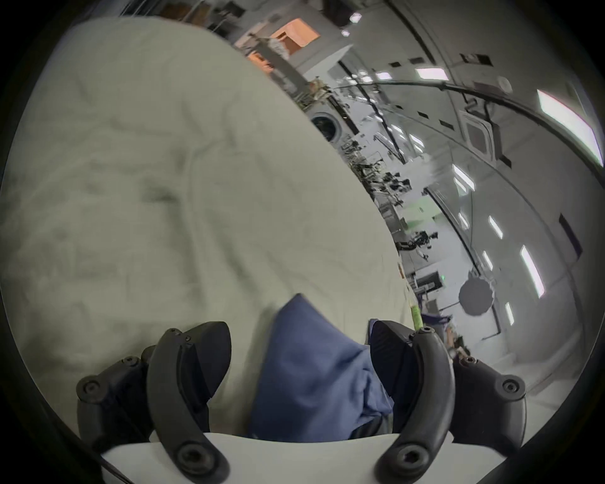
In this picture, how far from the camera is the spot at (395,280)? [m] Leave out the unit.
0.604

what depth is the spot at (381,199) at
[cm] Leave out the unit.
495.9

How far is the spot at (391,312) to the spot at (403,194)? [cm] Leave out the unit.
532.9

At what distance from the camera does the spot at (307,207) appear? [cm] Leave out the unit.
25.5

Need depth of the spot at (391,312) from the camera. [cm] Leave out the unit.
41.0

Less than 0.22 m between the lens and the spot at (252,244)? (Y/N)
Y

